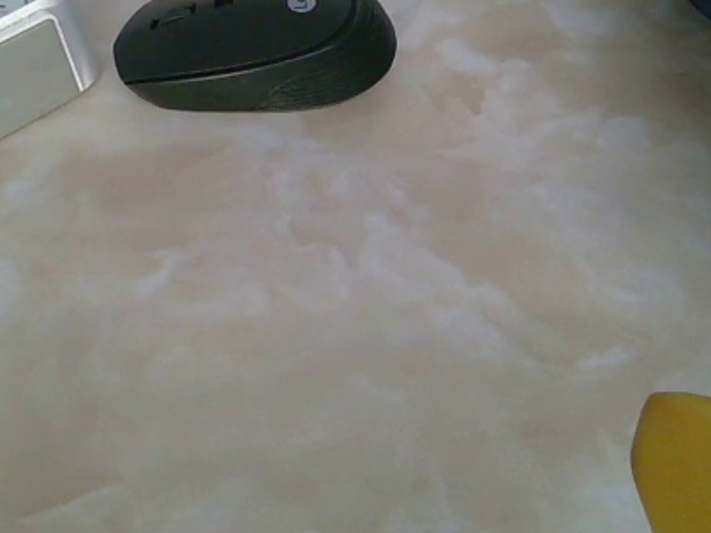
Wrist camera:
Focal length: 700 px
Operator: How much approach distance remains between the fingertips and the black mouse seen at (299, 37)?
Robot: 15.4 cm
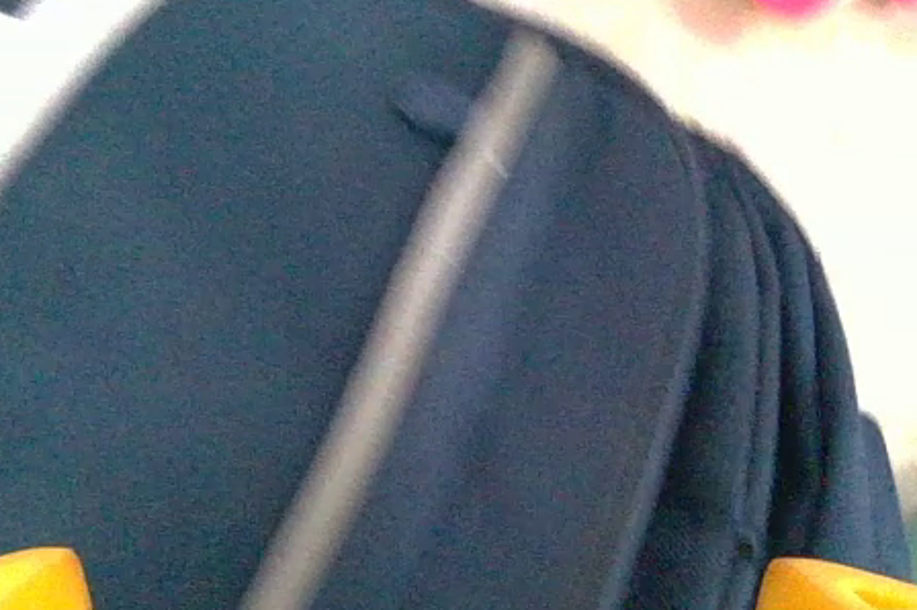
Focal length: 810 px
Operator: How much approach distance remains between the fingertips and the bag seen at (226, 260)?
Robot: 10.4 cm
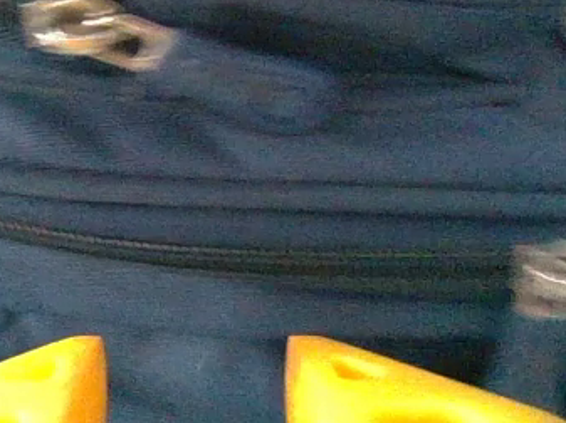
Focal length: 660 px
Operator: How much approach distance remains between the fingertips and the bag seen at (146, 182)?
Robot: 2.9 cm
